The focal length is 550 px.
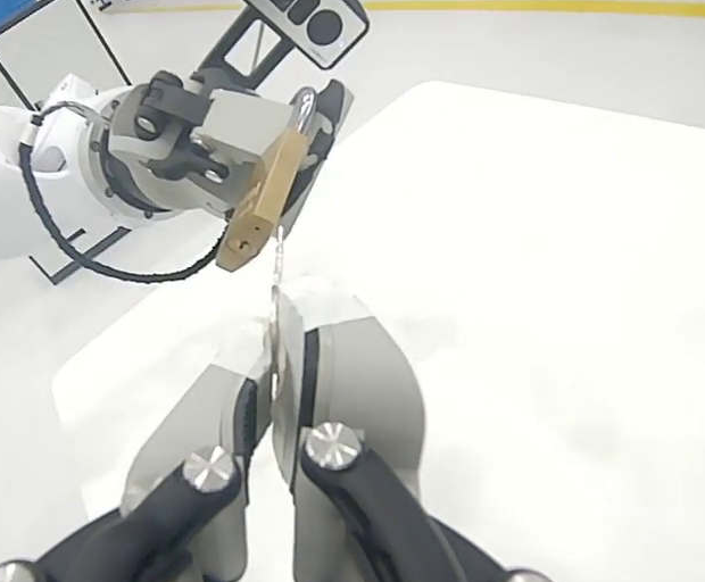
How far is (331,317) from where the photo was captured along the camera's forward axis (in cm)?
10.8

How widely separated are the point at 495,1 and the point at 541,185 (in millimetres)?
2431

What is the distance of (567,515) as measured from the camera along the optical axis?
321 mm

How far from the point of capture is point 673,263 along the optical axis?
41.7 centimetres

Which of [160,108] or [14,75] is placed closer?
[160,108]

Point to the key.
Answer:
(278, 269)

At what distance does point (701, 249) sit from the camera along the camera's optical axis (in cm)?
41.7

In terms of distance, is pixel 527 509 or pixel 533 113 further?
pixel 533 113

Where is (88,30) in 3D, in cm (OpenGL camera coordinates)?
(-107.0, 109.9, -213.2)

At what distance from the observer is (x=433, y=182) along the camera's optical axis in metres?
0.578

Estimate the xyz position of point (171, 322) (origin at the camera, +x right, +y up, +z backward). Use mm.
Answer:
(-191, -33, -574)

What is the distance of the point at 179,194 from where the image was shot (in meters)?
0.266

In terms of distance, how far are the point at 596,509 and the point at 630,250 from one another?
0.204 metres

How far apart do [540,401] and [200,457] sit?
1.070 ft

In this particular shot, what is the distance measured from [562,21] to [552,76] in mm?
402

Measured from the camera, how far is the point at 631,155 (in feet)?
1.667

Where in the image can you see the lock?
[263,200]

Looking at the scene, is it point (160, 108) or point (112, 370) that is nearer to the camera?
point (160, 108)

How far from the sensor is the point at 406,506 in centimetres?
8.2
